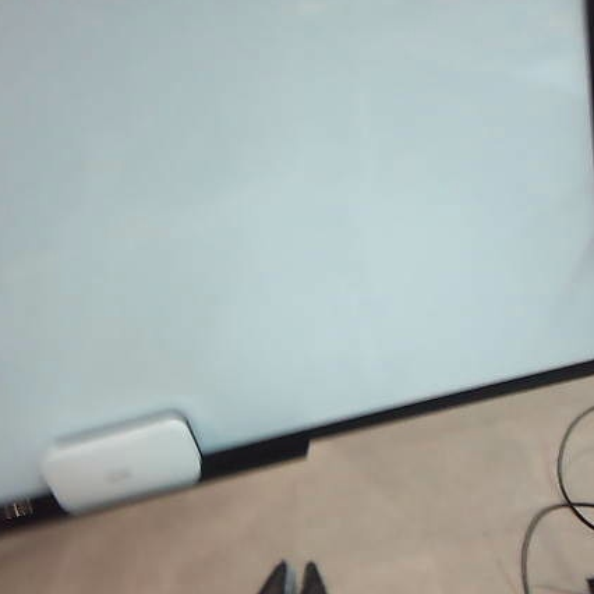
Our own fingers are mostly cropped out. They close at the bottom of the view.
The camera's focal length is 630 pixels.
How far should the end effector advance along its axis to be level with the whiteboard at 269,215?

39.4 centimeters

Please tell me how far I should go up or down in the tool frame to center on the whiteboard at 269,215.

down: 10.0 centimeters

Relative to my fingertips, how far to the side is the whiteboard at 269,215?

left: 6.6 centimeters

